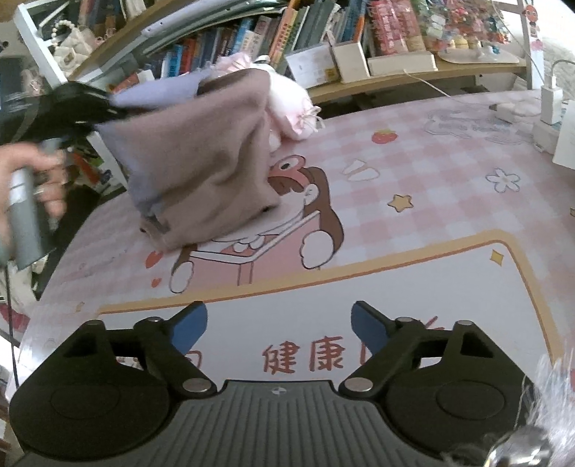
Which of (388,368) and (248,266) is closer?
(388,368)

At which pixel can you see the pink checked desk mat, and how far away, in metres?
[415,185], 0.267 metres

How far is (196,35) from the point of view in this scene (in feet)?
1.381

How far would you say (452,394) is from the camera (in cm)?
4.6

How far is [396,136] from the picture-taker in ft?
1.121

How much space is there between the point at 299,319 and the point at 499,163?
28.1 cm

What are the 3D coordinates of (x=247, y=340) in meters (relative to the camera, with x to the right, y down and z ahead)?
(-0.033, 0.089, 0.217)

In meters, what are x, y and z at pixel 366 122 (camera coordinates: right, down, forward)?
(0.124, -0.173, 0.394)

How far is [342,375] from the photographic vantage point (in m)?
0.170

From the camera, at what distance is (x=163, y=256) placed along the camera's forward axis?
0.345 metres

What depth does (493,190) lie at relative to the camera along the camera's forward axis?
22.2 cm

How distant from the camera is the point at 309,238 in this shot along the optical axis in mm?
272

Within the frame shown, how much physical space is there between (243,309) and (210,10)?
1.484ft

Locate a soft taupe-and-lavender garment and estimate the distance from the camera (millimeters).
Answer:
(209, 156), 321 millimeters

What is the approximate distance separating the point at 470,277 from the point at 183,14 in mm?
503

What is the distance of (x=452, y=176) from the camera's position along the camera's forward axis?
255mm

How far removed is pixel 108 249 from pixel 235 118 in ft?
1.125

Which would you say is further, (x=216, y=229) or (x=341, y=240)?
(x=216, y=229)

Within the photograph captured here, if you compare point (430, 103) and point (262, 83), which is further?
point (430, 103)
